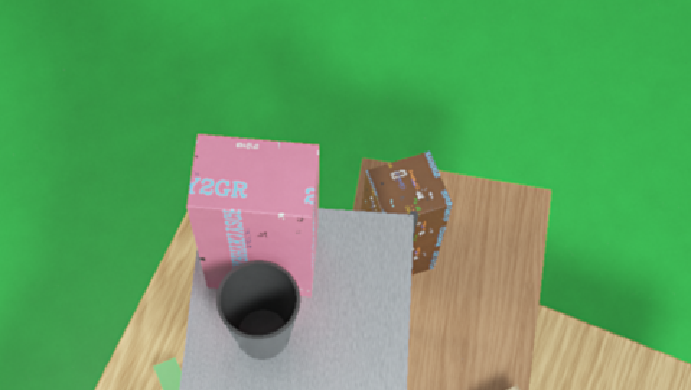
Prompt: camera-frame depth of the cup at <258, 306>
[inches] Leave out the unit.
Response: 37.8

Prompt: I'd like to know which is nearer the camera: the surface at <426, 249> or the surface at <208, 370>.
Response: surface at <208, 370>

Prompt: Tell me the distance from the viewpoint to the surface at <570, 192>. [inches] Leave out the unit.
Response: 81.9

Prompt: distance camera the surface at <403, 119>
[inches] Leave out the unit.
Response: 84.1

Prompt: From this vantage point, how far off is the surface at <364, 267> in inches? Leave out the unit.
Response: 39.0

